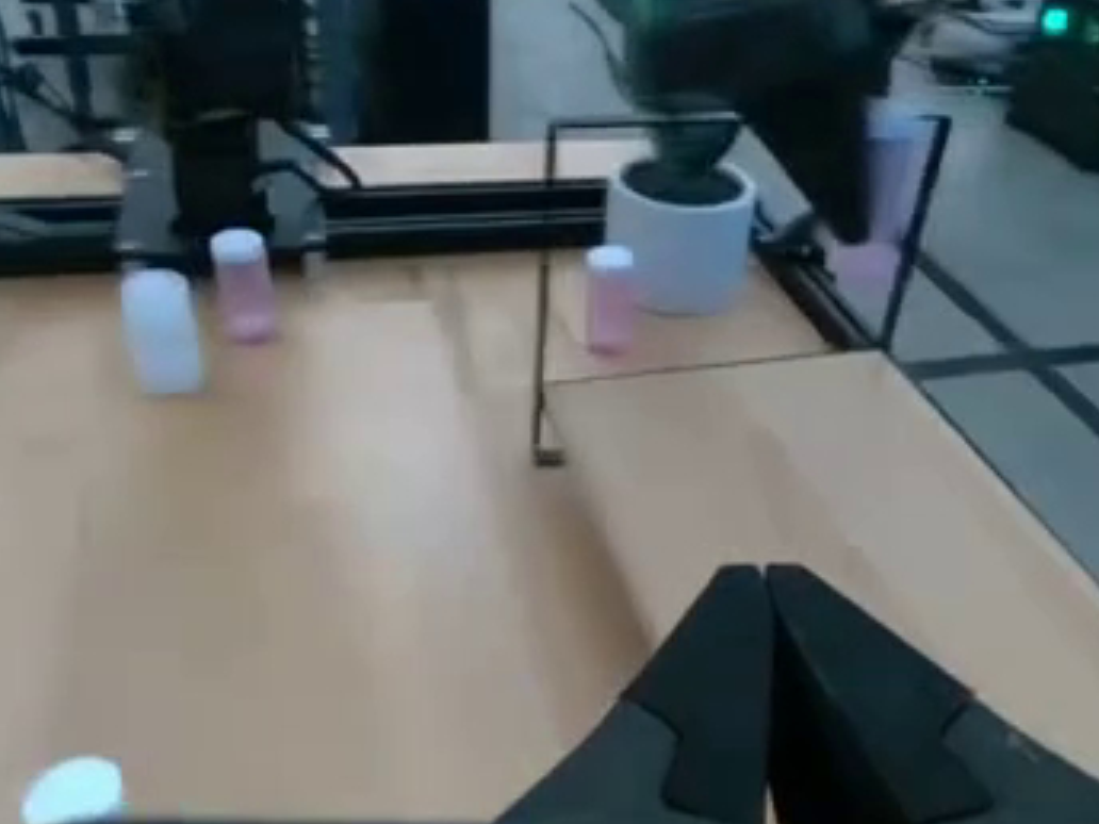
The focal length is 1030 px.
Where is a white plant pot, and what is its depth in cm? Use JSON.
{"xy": [691, 237], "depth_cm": 65.9}
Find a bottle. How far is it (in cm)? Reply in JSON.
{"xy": [244, 276], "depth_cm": 58.4}
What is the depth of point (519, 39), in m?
3.559
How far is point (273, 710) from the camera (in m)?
0.404
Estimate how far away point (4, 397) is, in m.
0.545
